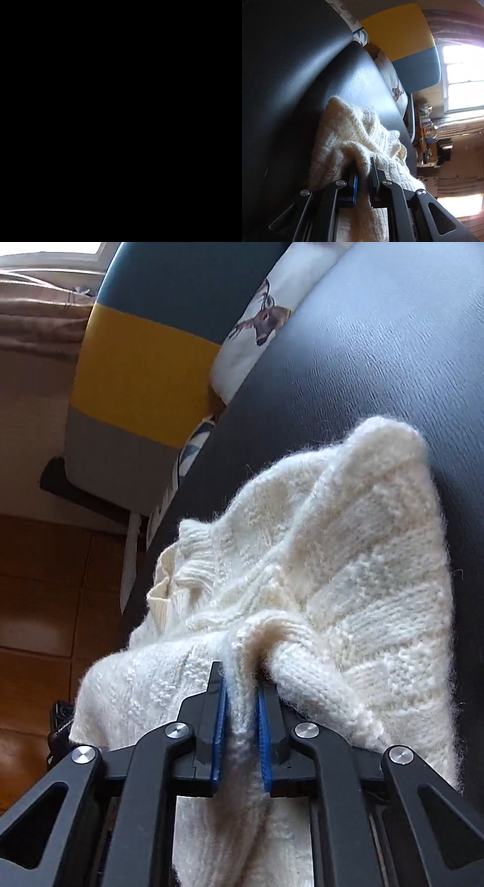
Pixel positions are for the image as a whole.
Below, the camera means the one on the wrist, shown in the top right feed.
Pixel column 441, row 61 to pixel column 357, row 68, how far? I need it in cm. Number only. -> 122.2
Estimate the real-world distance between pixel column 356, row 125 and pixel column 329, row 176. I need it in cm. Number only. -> 5.9
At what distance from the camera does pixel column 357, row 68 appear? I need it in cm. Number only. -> 18.3
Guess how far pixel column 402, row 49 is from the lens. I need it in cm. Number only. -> 65.3
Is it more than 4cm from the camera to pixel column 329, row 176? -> Yes
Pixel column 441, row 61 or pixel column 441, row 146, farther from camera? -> pixel column 441, row 146
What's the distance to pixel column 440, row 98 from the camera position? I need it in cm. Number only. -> 126.1
